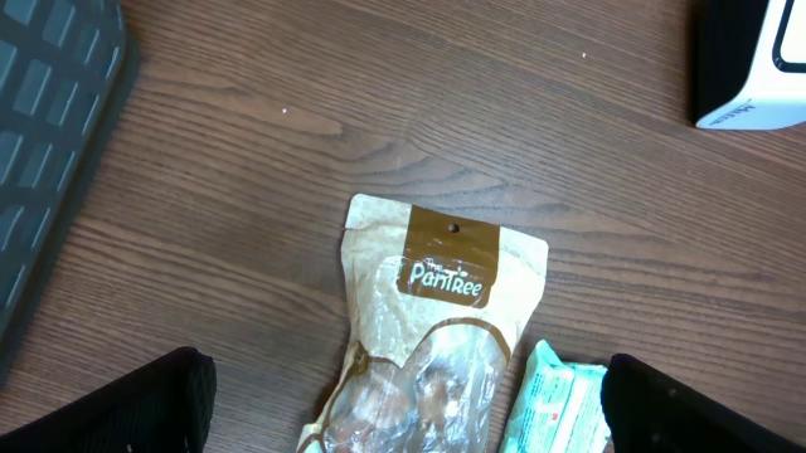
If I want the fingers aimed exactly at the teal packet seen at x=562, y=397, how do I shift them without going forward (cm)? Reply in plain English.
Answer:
That's 11.2 cm right and 16.2 cm down.
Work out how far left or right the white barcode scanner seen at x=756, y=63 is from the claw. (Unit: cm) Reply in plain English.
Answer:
Roughly 23.6 cm right.
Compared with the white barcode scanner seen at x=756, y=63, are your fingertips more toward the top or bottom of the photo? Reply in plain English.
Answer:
The fingertips are closer to the bottom edge than the white barcode scanner seen at x=756, y=63.
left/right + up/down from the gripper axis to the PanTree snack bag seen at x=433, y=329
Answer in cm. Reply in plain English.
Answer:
It's 2.1 cm right and 11.5 cm down.
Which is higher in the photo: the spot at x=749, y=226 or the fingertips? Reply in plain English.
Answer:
In the photo, the spot at x=749, y=226 appears higher than the fingertips.
